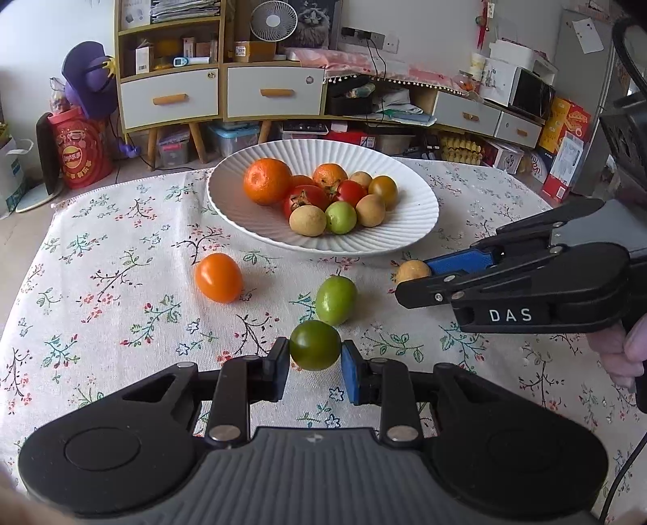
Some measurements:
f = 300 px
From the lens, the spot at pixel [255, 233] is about 19.0 cm away.
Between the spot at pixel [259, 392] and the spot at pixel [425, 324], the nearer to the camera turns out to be the spot at pixel [259, 392].
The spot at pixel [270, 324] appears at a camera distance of 19.3 cm.
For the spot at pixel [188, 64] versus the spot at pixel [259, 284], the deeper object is the spot at pixel [188, 64].
